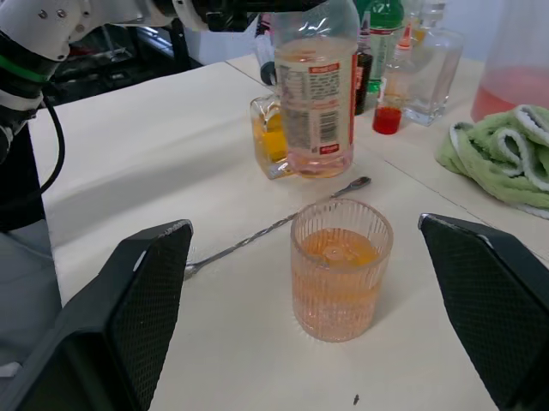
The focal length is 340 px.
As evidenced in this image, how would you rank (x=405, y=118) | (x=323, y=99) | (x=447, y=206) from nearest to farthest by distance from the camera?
1. (x=323, y=99)
2. (x=447, y=206)
3. (x=405, y=118)

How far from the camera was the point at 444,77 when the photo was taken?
1.555ft

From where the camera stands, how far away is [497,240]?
7.3 centimetres

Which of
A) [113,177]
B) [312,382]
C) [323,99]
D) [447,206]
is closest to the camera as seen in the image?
[312,382]

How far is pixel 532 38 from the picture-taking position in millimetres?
382

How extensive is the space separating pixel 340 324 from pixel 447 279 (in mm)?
174

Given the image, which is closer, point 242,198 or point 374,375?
point 374,375

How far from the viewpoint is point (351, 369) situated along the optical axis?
250 millimetres

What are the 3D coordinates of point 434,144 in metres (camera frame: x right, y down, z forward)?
(0.225, -0.082, 0.472)

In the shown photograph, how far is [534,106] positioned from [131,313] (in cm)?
46.3

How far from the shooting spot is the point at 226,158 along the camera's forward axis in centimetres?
46.2

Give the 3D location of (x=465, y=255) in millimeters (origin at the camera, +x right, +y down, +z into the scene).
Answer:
(45, 13, 79)

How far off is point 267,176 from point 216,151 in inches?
3.77

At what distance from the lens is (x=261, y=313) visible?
287mm

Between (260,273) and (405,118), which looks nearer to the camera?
(260,273)

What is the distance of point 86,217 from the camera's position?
0.380 m

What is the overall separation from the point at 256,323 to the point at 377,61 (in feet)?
1.441

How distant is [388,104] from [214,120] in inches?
10.50

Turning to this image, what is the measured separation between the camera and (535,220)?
349 millimetres

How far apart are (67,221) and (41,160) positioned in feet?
0.494

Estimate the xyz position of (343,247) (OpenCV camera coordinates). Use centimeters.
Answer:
(5.2, 3.4, 25.5)

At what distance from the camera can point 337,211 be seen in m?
0.255

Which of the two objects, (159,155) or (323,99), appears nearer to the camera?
(323,99)
